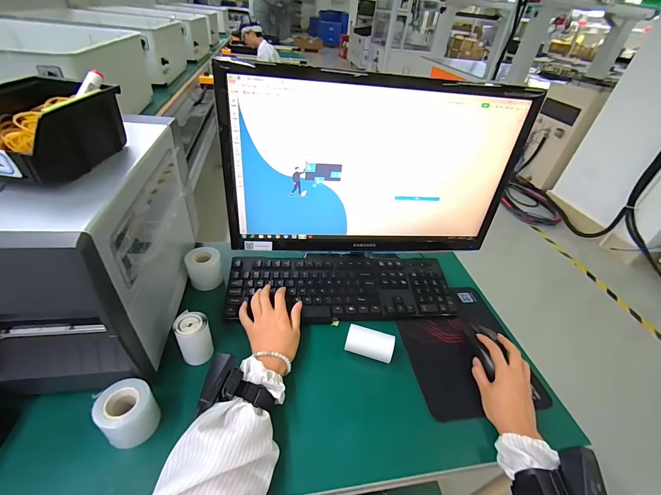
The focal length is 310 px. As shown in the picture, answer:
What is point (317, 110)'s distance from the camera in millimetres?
466

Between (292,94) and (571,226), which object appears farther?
(571,226)

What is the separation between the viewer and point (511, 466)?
399 mm

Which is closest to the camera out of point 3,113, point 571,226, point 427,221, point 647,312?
point 3,113

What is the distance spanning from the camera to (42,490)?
37.5 centimetres

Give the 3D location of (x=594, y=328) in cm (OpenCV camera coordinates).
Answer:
(158.9, 48.9, 183.5)

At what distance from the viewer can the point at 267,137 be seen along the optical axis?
476 millimetres

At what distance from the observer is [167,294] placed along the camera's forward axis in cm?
50.9

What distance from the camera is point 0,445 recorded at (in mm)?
369

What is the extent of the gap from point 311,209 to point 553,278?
7.038 ft

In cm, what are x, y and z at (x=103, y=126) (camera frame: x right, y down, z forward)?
(-28.8, -15.4, 38.8)

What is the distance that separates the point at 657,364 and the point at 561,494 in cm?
186.0

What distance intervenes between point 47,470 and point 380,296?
0.533 meters

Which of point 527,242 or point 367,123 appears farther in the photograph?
point 527,242

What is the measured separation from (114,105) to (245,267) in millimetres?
328

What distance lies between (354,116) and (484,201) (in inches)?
11.89

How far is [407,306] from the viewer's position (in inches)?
23.17

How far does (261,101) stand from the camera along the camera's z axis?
44.7 centimetres

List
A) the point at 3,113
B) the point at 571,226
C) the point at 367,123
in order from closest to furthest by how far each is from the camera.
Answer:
1. the point at 3,113
2. the point at 367,123
3. the point at 571,226

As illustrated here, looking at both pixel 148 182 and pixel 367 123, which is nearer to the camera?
pixel 148 182

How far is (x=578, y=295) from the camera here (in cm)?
189.7

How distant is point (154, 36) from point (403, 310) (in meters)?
1.540

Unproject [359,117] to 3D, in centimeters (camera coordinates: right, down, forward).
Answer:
(4.7, -20.7, 48.5)
